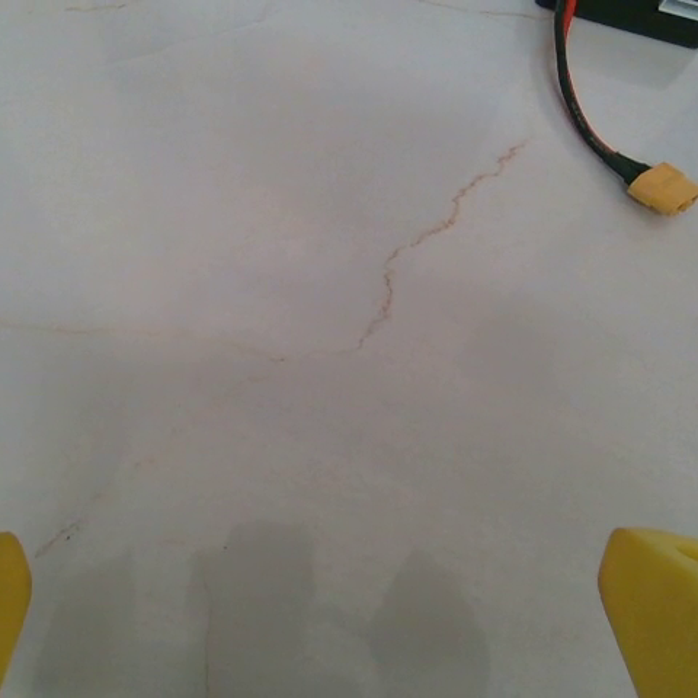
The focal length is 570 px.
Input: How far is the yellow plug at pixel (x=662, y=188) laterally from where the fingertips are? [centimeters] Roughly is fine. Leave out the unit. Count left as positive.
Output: -11
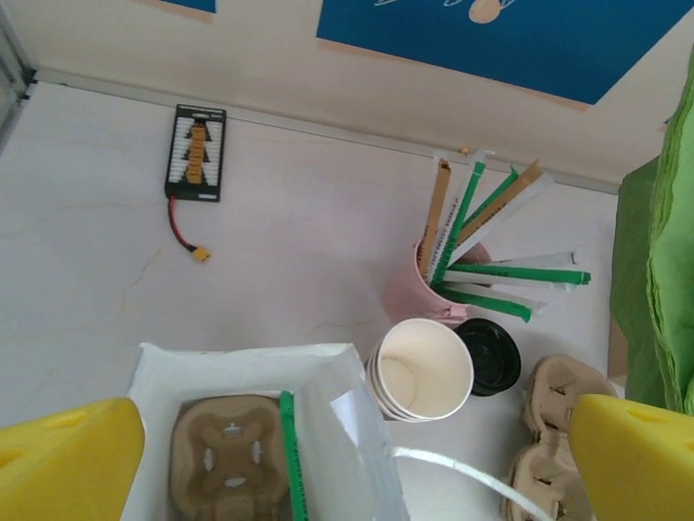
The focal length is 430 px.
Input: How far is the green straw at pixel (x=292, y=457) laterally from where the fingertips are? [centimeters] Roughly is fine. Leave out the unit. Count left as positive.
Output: +5
